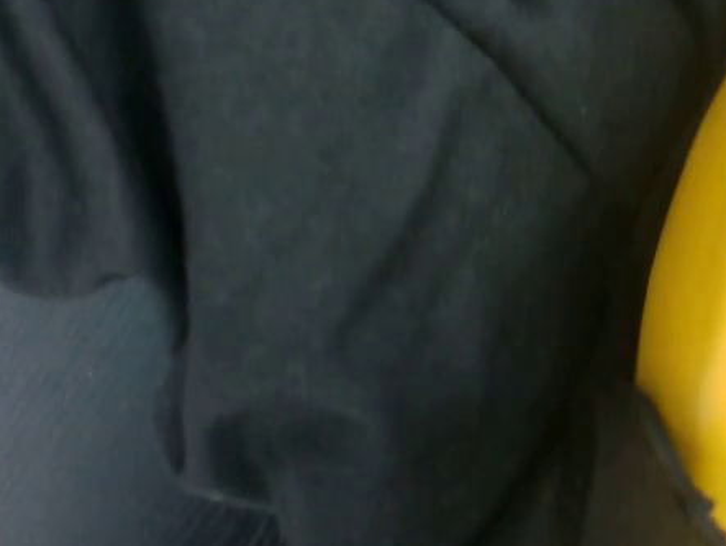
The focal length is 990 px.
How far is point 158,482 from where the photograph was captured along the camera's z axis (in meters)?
0.36

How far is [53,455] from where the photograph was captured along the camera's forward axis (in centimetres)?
37.0

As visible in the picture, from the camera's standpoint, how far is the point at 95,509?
0.36 meters

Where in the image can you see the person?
(292, 176)

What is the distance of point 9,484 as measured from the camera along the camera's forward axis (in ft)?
1.23
